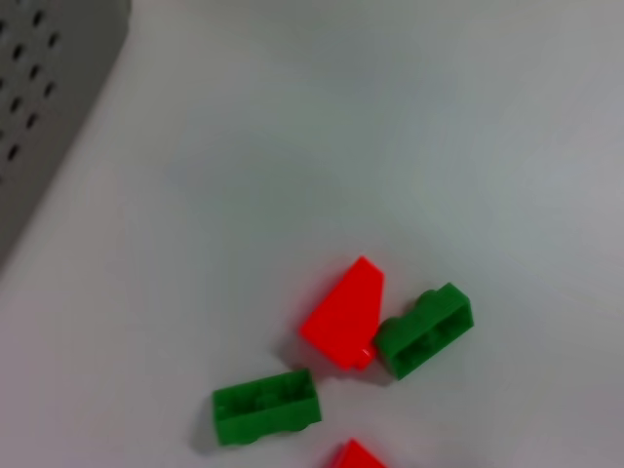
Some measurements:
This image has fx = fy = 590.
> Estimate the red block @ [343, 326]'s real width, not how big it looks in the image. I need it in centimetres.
approx. 1.8 centimetres
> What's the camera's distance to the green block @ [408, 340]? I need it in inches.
approx. 7.0 inches
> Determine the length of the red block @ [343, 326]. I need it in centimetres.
approx. 2.7 centimetres
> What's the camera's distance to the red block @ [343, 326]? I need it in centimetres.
approx. 18.1 centimetres
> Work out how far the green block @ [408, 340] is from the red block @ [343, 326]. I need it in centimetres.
approx. 2.0 centimetres
